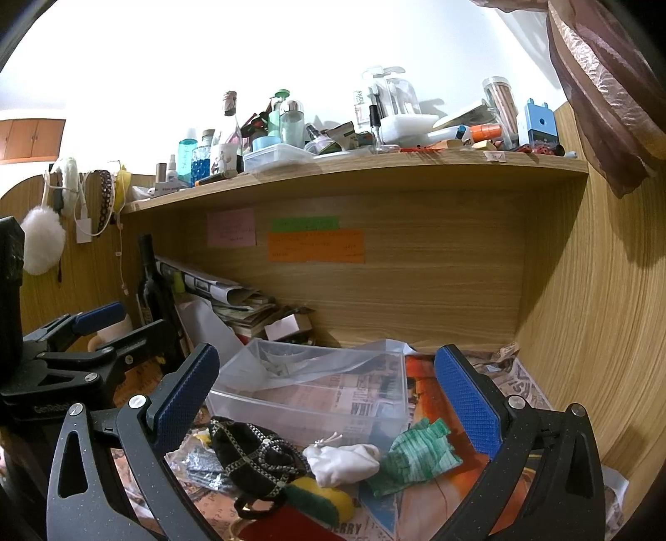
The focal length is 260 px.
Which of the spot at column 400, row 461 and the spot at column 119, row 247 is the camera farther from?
spot at column 119, row 247
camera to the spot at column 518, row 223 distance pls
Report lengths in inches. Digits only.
14.4
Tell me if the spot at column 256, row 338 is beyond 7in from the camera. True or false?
true
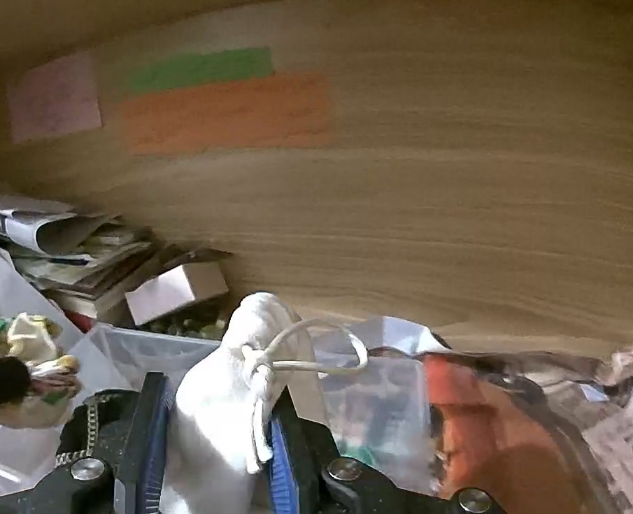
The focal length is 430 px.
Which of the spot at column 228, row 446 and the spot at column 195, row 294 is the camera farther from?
spot at column 195, row 294
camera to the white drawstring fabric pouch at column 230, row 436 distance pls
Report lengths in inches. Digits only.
3.8
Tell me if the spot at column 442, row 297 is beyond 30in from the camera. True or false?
false
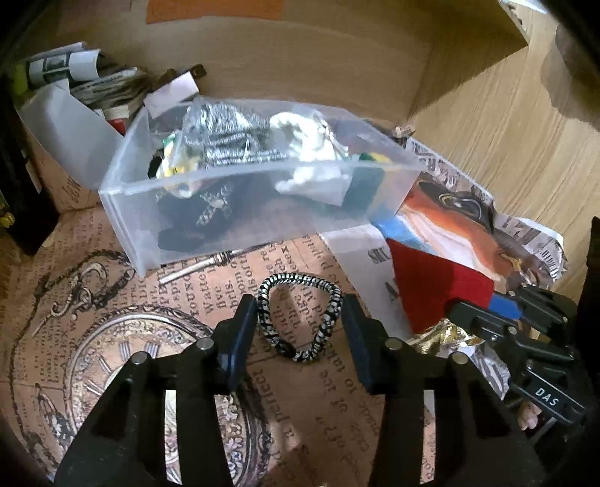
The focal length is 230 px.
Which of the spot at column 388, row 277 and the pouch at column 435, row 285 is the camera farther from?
spot at column 388, row 277
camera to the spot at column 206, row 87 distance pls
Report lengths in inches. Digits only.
11.0
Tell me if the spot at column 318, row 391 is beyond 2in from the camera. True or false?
true
